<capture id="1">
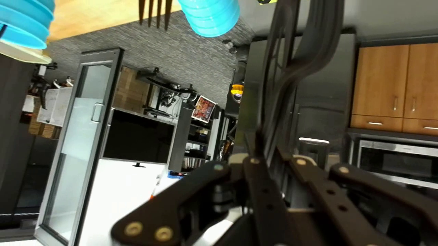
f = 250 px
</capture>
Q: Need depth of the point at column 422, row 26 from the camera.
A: The point at column 422, row 26 sits about 5.6 feet away.
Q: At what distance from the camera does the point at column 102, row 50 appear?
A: The depth is 11.8 feet.
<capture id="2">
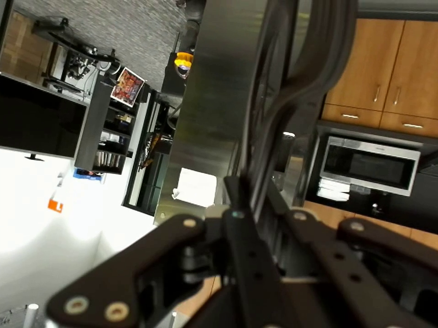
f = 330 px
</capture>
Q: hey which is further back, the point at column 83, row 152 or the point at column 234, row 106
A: That's the point at column 83, row 152.
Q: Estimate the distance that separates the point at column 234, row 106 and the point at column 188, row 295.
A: I get 6.6 feet.
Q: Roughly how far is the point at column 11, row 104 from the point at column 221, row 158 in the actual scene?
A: Close to 8.0 feet.
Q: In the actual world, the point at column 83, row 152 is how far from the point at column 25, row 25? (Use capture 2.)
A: Roughly 5.1 feet in a straight line.
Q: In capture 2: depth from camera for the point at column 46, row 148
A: The depth is 12.0 feet.
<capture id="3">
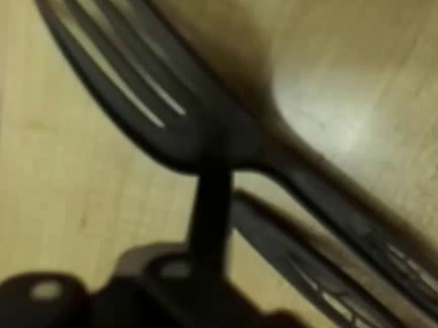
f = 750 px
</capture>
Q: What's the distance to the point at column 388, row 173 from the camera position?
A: Around 0.6 feet.
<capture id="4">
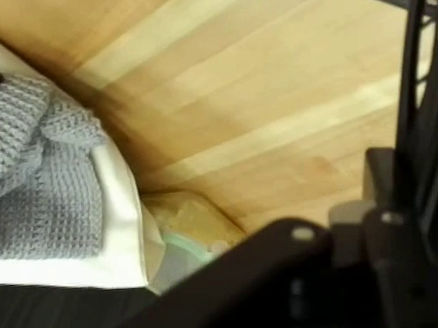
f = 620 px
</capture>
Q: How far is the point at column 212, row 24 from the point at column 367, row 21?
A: roughly 0.4 feet
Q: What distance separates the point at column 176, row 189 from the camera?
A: Close to 2.2 feet.
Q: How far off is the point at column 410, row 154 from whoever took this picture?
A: Maybe 0.5 feet.
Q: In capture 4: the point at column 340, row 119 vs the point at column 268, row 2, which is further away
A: The more distant is the point at column 340, row 119.
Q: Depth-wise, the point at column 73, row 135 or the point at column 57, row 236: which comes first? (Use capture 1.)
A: The point at column 57, row 236 is the nearer one.
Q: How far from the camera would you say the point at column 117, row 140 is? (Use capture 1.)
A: I'd estimate 11.6 feet.
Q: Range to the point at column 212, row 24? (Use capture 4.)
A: It's about 1.4 feet away.
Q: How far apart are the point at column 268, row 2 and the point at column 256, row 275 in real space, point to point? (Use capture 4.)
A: Close to 1.0 feet.
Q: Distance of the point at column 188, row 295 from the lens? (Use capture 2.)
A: The depth is 0.4 feet.
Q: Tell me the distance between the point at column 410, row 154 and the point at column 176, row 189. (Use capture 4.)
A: Roughly 1.7 feet.
